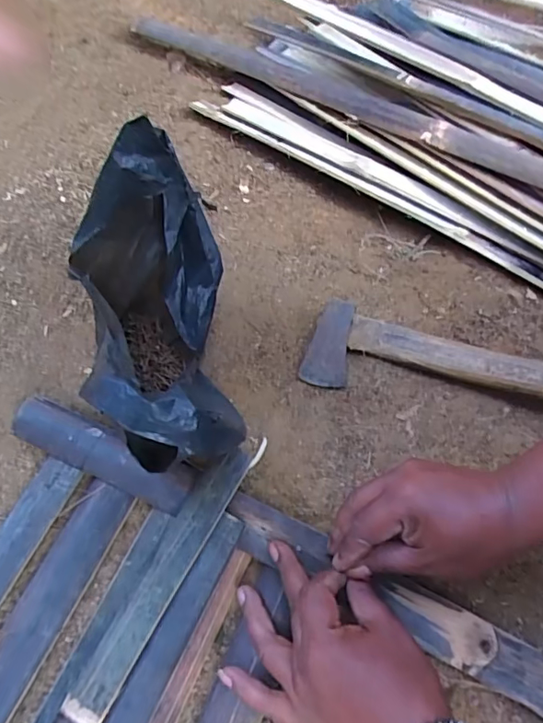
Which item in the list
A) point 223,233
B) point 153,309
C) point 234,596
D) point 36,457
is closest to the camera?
point 234,596

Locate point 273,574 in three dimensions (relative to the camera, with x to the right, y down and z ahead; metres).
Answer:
(0.002, 0.172, 0.413)

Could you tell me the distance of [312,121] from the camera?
69.4 centimetres

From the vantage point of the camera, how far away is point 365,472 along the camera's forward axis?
455mm

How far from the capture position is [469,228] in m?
0.59

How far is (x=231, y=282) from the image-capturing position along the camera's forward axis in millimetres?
563

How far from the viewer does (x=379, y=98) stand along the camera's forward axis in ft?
2.17

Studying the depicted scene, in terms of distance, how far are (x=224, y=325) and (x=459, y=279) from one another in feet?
0.88

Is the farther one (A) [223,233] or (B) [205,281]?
(A) [223,233]

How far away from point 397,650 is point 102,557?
0.789 ft

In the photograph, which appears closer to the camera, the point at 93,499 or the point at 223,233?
the point at 93,499

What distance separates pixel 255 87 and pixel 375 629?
0.69 m

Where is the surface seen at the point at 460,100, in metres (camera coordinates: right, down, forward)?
(0.239, -0.330, 0.648)

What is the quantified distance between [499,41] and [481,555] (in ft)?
2.40

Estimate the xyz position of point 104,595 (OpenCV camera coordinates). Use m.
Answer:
(-0.134, 0.188, 0.411)

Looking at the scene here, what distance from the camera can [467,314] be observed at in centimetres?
54.2

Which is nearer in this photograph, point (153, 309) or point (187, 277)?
point (187, 277)

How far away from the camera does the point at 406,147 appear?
638 mm

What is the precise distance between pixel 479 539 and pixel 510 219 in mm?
393

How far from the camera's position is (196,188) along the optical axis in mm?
643

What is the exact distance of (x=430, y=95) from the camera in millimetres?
651

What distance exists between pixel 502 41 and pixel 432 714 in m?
0.83

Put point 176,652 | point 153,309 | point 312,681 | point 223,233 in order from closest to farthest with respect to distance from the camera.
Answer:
point 312,681
point 176,652
point 153,309
point 223,233
